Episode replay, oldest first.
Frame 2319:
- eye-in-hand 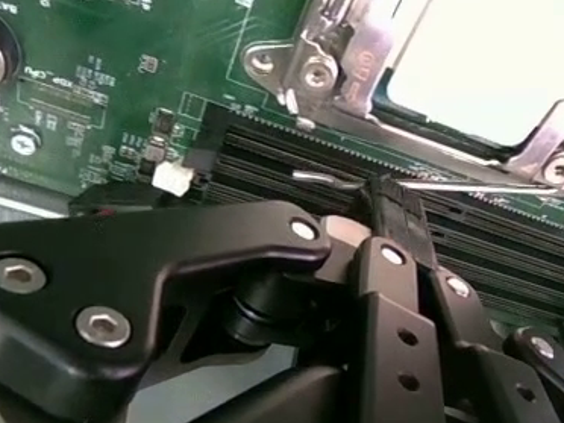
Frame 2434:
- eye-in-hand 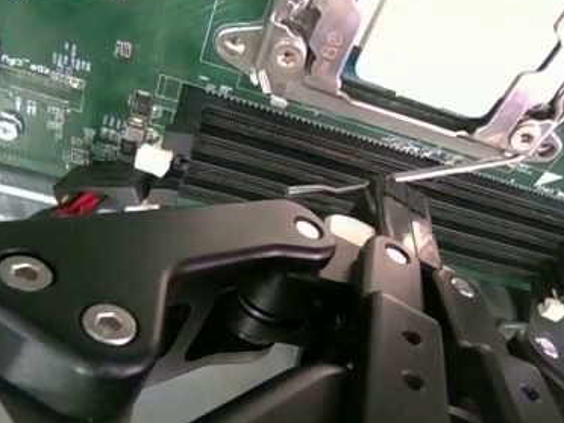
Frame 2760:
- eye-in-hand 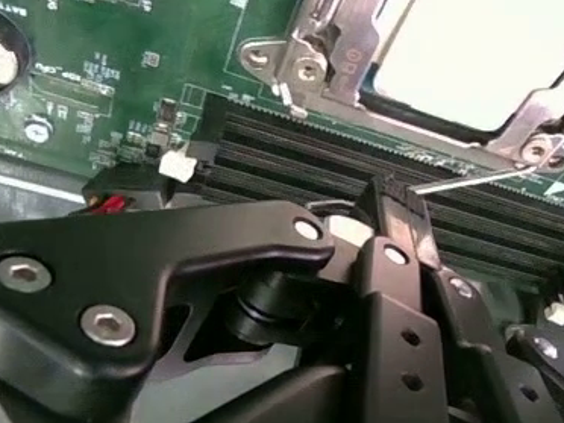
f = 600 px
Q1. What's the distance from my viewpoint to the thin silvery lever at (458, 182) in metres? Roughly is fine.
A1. The scene depth at the thin silvery lever at (458, 182) is 0.18 meters.

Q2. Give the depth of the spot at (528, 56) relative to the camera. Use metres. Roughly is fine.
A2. The depth of the spot at (528, 56) is 0.14 meters.

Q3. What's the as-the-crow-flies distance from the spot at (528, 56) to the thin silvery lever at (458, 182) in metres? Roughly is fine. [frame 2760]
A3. Taking depth into account, the spot at (528, 56) and the thin silvery lever at (458, 182) are 0.05 meters apart.

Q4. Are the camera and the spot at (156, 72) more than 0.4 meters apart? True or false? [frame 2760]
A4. False.

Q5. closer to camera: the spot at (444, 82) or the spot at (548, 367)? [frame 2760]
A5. When the spot at (444, 82) and the spot at (548, 367) are compared by distance to the camera, the closer is the spot at (548, 367).

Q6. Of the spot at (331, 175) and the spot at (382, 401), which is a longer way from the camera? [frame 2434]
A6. Out of the spot at (331, 175) and the spot at (382, 401), the one further from the camera is the spot at (331, 175).

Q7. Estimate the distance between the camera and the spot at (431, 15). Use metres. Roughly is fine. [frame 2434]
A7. The spot at (431, 15) appears at a camera distance of 0.14 meters.

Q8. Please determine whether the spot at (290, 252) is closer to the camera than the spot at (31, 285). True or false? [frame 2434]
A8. False.

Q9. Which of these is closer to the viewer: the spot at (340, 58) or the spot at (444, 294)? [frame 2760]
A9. Weighing the spot at (340, 58) against the spot at (444, 294) for camera distance, the nearer is the spot at (444, 294).

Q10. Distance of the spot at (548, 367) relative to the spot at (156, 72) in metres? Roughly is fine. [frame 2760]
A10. The distance separating the spot at (156, 72) and the spot at (548, 367) is roughly 0.12 meters.

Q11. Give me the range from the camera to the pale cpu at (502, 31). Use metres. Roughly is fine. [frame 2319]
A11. Looking through the camera, the pale cpu at (502, 31) is about 0.13 meters away.

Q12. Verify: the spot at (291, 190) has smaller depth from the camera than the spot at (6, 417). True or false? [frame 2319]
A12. False.

